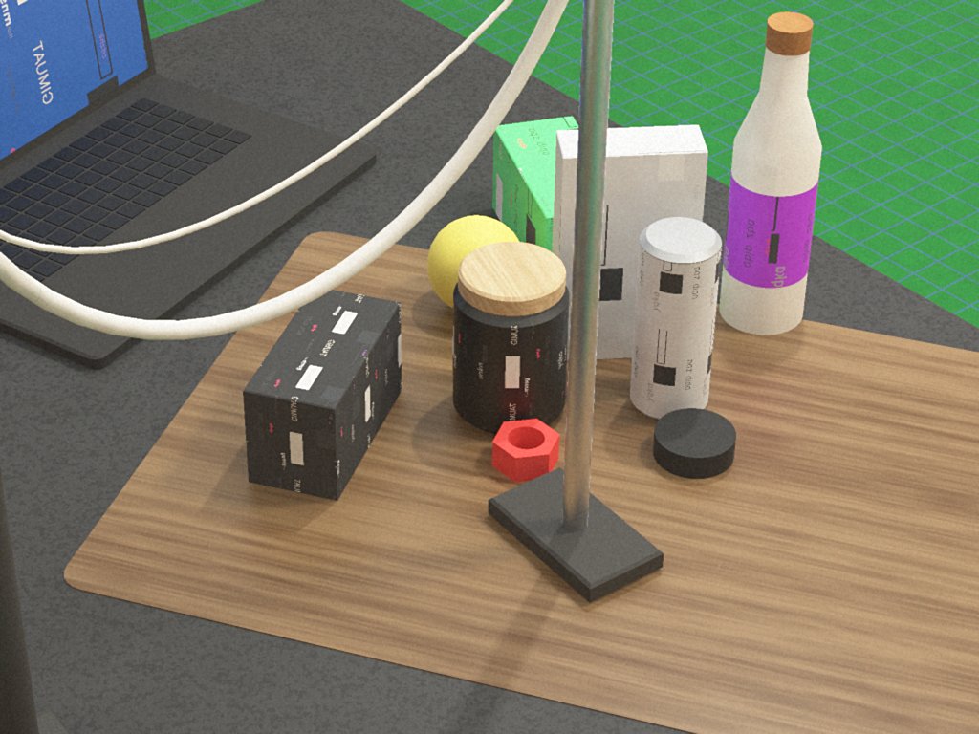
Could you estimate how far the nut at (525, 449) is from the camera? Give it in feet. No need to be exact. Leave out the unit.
5

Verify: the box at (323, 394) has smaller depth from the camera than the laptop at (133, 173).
Yes.

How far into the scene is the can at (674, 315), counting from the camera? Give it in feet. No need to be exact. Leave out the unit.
5

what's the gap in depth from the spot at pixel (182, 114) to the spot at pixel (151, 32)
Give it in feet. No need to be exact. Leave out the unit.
6

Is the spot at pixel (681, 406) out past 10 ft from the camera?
No.

